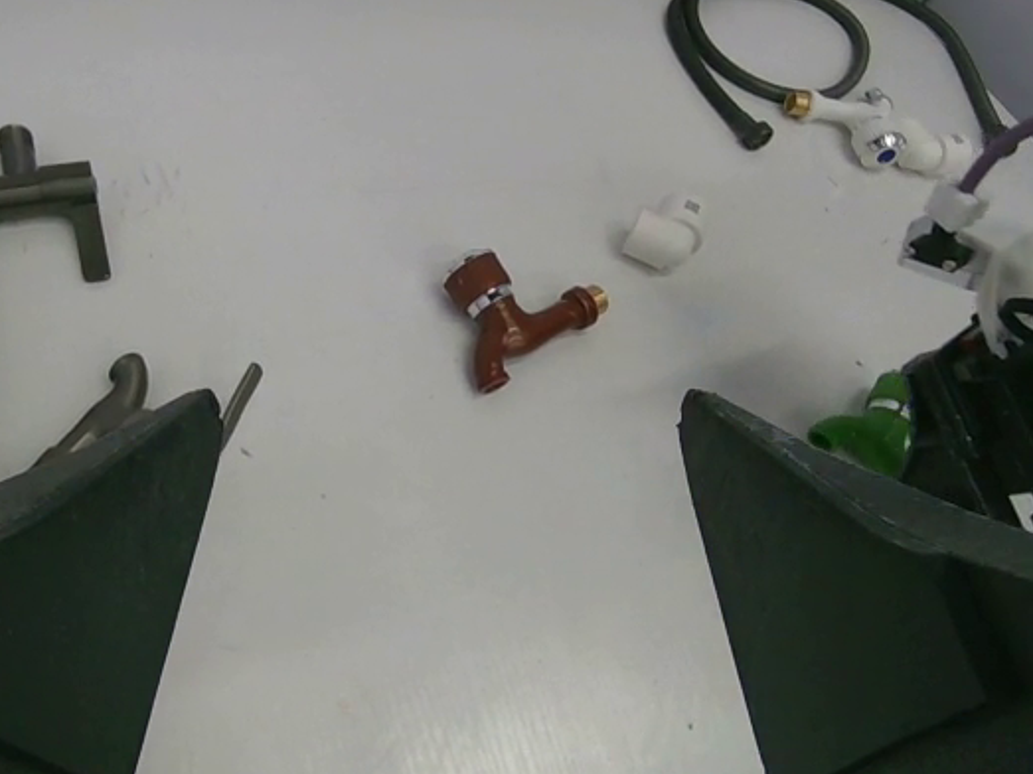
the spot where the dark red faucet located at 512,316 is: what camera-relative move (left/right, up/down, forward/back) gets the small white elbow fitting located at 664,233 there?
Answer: Left 108 mm / down 57 mm / back 61 mm.
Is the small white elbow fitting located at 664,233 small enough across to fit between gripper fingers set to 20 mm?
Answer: No.
